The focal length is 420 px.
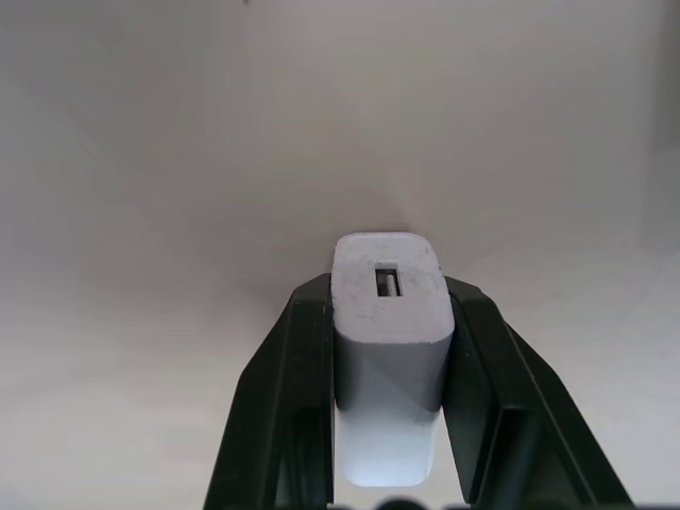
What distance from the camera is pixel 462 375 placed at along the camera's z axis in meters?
0.07

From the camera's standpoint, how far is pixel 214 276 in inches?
4.39

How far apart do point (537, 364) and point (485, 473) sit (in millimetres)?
20

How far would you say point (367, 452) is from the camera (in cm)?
9.4

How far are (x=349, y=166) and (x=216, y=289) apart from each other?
1.96 inches

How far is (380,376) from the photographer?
0.08 metres

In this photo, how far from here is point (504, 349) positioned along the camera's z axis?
0.07 meters

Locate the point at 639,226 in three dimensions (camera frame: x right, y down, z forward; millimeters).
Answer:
(78, -8, 108)

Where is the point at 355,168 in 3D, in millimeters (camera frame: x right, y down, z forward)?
(3, -20, 96)

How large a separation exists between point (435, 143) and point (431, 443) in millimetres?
67

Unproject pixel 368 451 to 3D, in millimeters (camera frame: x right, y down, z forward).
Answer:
(6, 44, 93)

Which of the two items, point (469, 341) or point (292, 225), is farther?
point (292, 225)

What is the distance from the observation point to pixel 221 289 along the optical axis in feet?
0.37

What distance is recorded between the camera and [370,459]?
0.10 m

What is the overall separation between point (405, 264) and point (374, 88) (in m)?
0.04

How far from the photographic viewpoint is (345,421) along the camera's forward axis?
8.7 cm

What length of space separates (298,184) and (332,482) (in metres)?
0.06

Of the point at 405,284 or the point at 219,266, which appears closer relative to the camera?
the point at 405,284

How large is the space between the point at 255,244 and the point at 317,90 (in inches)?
1.59

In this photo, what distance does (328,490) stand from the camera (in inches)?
2.78
